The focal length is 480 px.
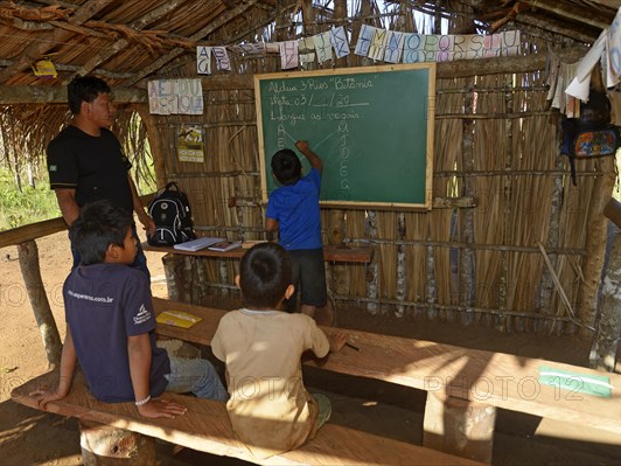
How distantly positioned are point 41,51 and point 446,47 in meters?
3.16

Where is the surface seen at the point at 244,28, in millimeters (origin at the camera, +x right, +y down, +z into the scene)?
(-634, -1962, 4621)

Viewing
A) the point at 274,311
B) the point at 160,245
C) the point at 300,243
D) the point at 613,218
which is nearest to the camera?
the point at 274,311

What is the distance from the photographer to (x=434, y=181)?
174 inches

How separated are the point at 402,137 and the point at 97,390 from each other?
3.18 meters

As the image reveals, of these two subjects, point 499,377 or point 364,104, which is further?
point 364,104

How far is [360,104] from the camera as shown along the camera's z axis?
436cm

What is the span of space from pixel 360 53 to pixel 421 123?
812mm

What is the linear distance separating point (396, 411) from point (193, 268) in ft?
10.3

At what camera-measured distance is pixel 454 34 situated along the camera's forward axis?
4.01 m

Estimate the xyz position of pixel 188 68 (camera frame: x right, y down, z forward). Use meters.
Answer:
(-1.25, -1.69, 4.94)

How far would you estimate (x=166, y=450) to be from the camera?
317 cm

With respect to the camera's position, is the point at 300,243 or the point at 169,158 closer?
the point at 300,243

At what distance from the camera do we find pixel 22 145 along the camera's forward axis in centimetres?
475

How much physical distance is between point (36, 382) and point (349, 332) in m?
1.73

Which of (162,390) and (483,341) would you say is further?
(483,341)

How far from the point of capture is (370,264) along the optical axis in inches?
194

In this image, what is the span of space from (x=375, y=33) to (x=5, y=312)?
4.94 metres

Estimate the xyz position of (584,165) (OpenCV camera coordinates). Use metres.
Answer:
(2.25, -0.56, 3.99)

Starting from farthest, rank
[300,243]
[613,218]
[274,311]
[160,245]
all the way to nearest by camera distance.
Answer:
1. [160,245]
2. [300,243]
3. [613,218]
4. [274,311]

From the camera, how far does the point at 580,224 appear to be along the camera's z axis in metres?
4.15

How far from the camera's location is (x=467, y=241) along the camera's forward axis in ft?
14.9

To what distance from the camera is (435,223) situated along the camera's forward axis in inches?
180
